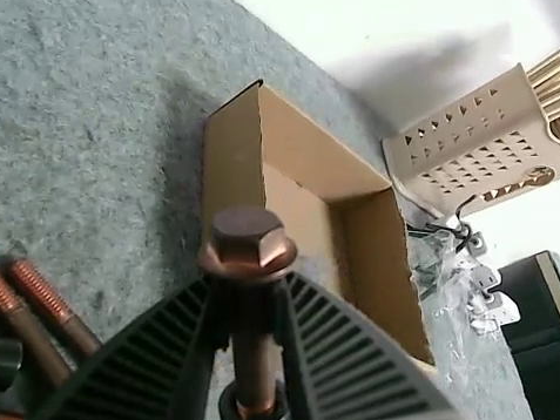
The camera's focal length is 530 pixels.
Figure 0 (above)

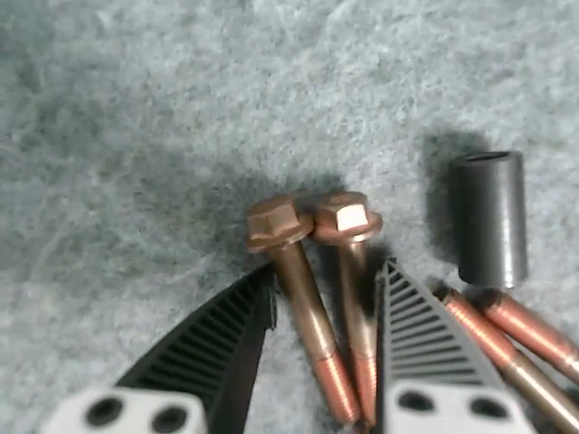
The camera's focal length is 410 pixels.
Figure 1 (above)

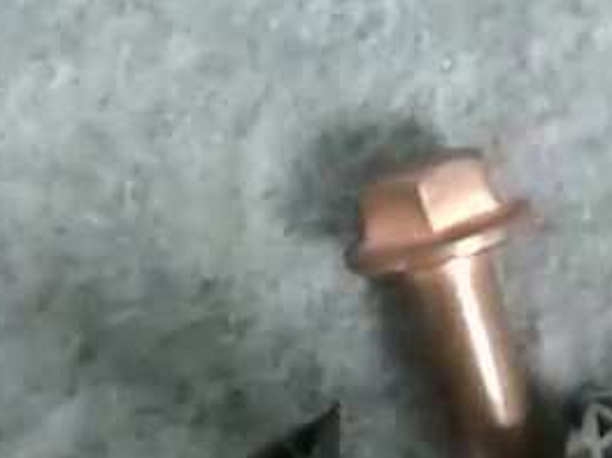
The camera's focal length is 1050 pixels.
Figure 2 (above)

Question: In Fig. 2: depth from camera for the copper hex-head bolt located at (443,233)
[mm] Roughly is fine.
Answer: The depth is 104 mm.

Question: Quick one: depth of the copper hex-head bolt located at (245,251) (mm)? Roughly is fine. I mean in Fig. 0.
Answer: 114 mm or so.

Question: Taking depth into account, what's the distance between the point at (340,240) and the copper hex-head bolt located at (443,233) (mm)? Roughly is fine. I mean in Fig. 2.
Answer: Best guess: 18 mm.

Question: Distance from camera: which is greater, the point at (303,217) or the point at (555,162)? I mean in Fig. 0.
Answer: The point at (555,162) is further away.

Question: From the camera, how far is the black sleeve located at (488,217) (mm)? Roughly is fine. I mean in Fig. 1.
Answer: 102 mm or so.

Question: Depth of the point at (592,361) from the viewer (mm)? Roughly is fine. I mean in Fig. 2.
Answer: Around 116 mm.

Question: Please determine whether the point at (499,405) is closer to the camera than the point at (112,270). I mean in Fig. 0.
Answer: no

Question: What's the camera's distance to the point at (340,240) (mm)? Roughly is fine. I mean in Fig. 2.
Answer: It's roughly 119 mm from the lens.

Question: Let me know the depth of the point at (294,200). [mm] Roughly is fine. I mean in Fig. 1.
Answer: Looks like 111 mm.

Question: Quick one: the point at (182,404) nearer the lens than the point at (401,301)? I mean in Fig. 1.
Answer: yes

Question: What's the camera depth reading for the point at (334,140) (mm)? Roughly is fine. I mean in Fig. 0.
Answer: 362 mm.

